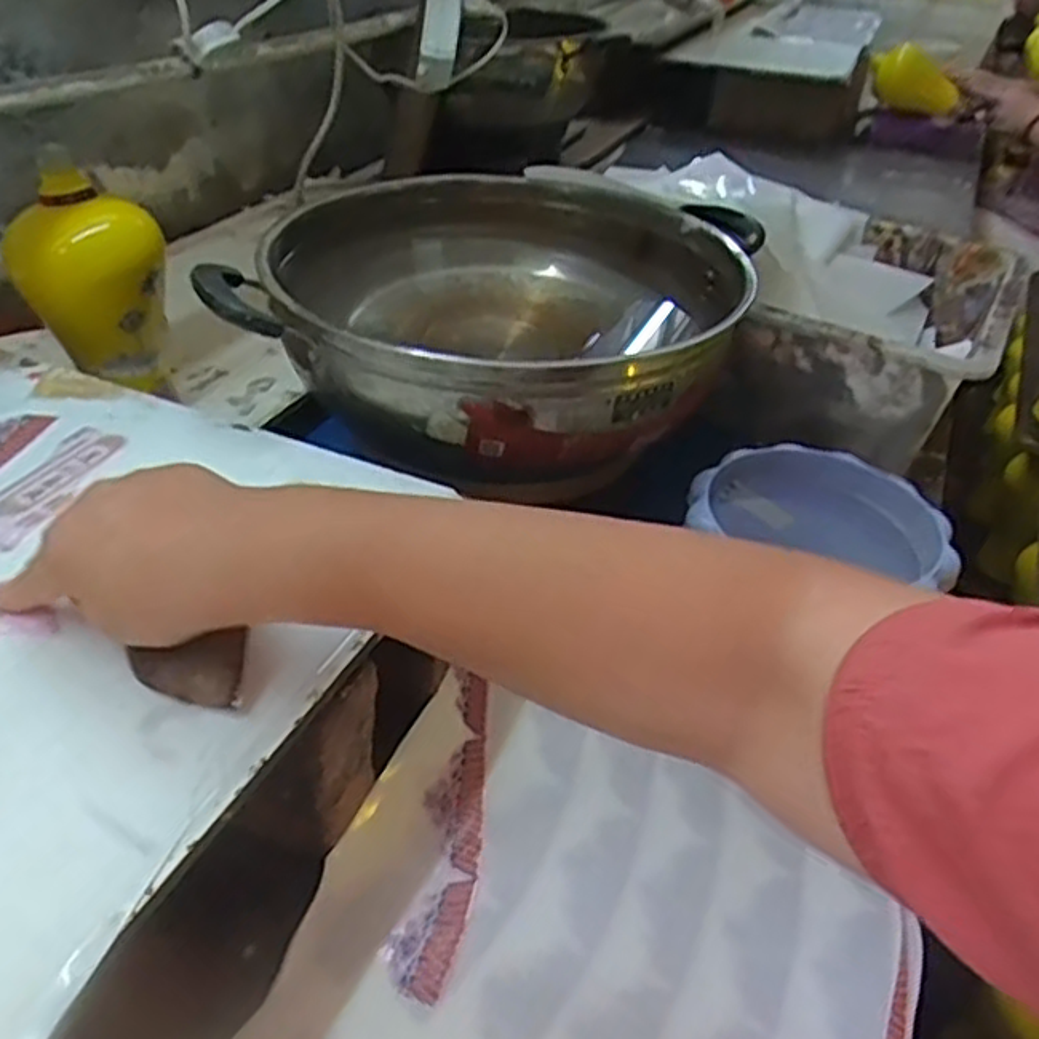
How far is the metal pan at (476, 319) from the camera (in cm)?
64.0
